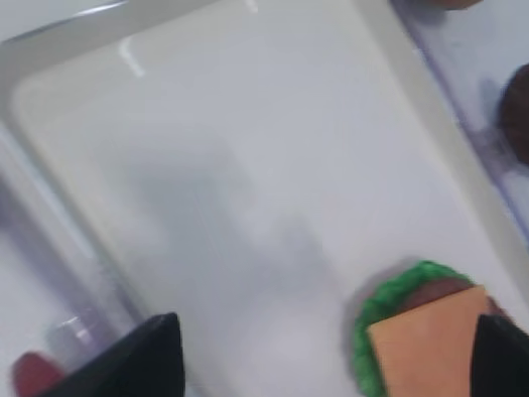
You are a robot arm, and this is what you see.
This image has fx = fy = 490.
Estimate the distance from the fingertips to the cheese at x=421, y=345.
0.181 m from the fingertips.
